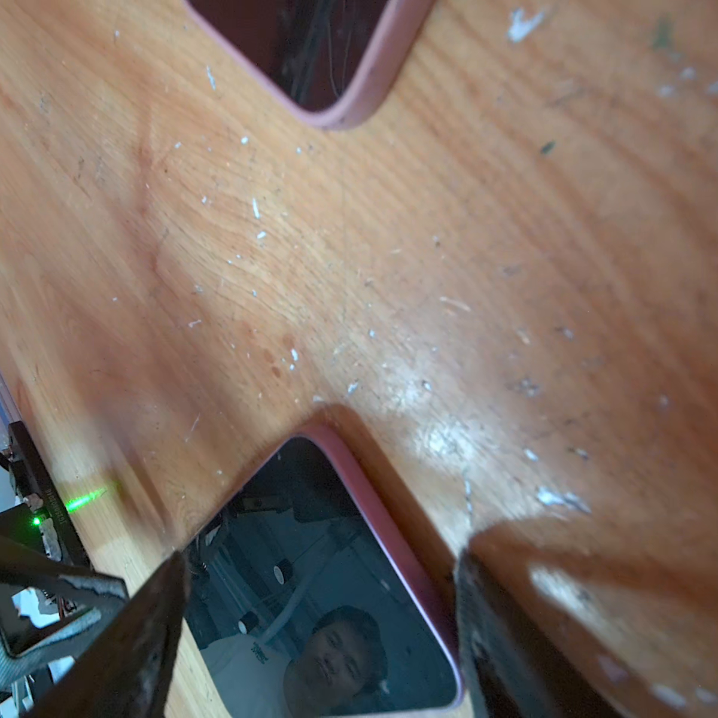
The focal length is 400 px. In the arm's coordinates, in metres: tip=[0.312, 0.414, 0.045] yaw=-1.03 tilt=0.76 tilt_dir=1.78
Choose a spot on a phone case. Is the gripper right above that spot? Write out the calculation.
Phone case: at (367, 93)
Spot straight below the gripper: (355, 541)
Gap right in the picture: about -0.001 m
Gap up in the picture: about 0.100 m
Picture right, in the arm's axes = (cos(yaw), sin(yaw)) = (cos(-1.03), sin(-1.03)) = (0.515, -0.857)
Picture up, in the arm's axes = (-sin(yaw), cos(yaw)) = (0.857, 0.515)
Move = gap right * picture right + gap up * picture up = -0.001 * (0.515, -0.857) + 0.100 * (0.857, 0.515) = (0.085, 0.052) m
Target = tip + move = (0.312, 0.414) + (0.085, 0.052) = (0.397, 0.466) m
Distance to move = sqrt(0.085^2 + 0.052^2) = 0.100 m
Lined up (within 0.02 m)? 0.100 >= 0.02, so no
